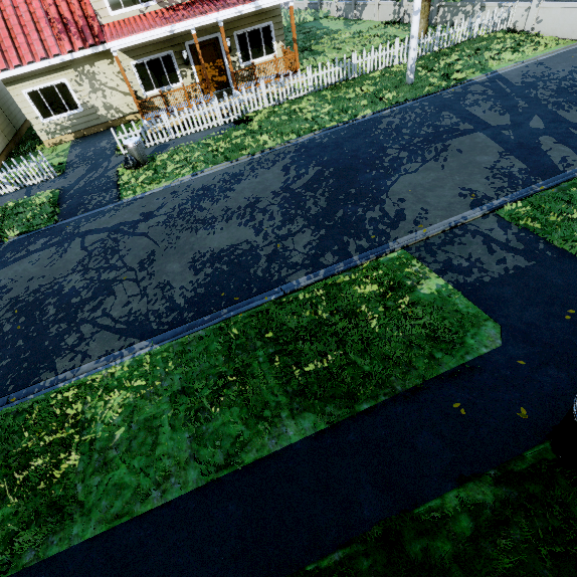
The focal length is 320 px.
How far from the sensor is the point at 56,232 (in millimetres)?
10022

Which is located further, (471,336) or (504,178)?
(504,178)

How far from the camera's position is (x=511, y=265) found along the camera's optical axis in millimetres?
6119

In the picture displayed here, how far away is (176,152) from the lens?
41.9ft

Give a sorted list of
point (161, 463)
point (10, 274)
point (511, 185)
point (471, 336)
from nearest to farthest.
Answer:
point (161, 463) < point (471, 336) < point (511, 185) < point (10, 274)

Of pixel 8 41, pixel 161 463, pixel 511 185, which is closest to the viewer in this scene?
pixel 161 463

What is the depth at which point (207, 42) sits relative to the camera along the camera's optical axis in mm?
15157

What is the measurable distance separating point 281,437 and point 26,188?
1486 centimetres

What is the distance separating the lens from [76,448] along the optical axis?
4.85 meters

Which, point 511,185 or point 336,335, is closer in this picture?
point 336,335

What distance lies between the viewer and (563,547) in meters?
3.34

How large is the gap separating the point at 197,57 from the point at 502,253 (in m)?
16.1

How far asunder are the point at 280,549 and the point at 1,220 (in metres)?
13.6

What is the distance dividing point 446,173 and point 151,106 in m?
12.8

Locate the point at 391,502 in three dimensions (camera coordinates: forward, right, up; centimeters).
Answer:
(381, 120, -252)

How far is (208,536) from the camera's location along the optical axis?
380cm

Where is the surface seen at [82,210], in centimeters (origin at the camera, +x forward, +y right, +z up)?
(1081, -710, 267)

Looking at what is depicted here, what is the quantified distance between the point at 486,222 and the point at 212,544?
764 cm

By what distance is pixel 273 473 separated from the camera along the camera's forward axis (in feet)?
13.7

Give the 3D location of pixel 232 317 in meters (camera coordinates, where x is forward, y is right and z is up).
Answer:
(6.41, -1.14, -0.58)

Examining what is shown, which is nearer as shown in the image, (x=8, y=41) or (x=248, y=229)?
(x=248, y=229)

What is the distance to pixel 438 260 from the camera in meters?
6.55

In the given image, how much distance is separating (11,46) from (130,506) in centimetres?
1870
